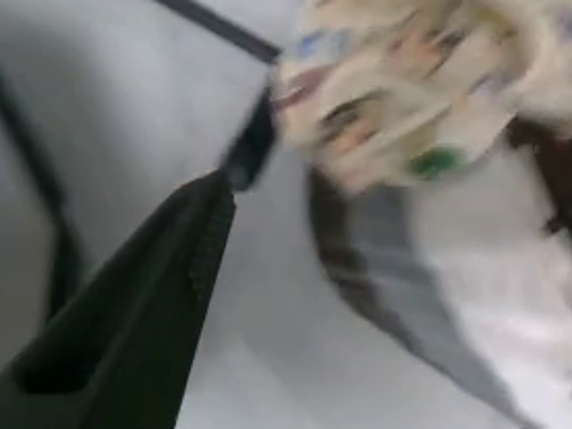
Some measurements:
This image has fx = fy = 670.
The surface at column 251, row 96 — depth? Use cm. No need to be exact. approx. 70 centimeters
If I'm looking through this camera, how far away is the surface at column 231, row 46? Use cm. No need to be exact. approx. 70 centimeters
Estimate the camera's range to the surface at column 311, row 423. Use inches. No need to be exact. approx. 28 inches
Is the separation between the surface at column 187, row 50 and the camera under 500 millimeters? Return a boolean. false
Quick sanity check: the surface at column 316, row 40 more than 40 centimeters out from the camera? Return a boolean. false
